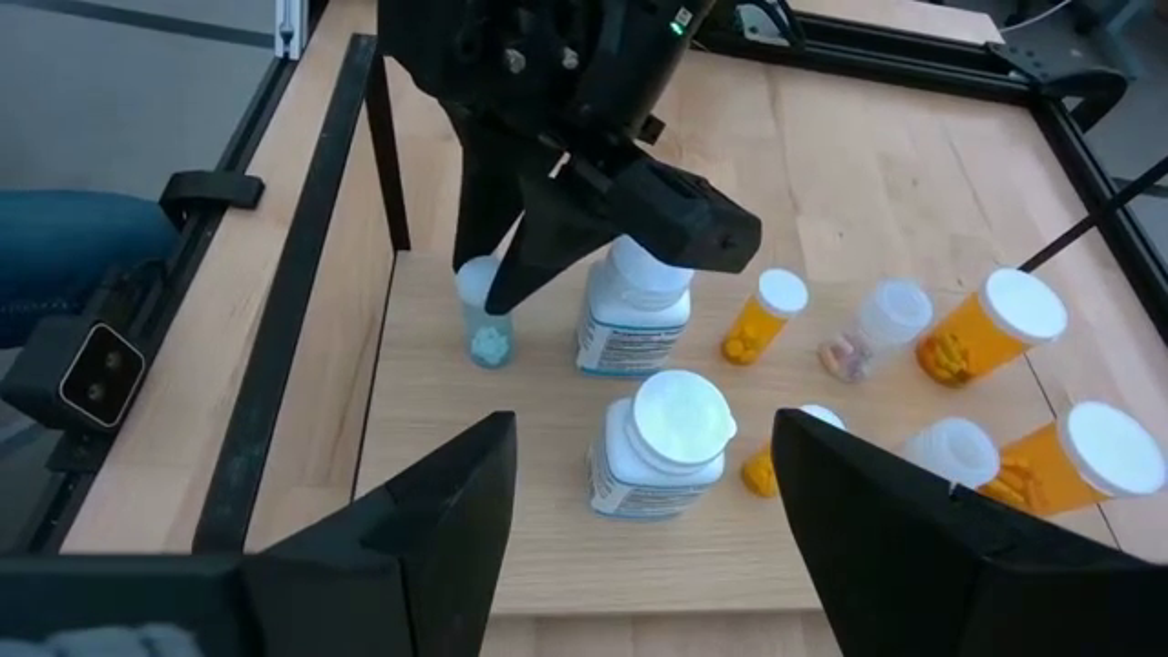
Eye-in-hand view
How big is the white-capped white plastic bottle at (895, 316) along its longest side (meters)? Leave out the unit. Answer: 0.069
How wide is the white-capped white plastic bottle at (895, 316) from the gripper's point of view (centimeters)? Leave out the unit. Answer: 2.6
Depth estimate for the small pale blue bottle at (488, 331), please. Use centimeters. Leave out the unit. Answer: 29.3
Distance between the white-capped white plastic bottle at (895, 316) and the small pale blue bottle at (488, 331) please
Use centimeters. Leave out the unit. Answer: 20.7
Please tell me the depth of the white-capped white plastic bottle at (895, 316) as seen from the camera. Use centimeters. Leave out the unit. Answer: 30.1
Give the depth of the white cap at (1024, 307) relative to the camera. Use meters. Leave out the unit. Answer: 0.311
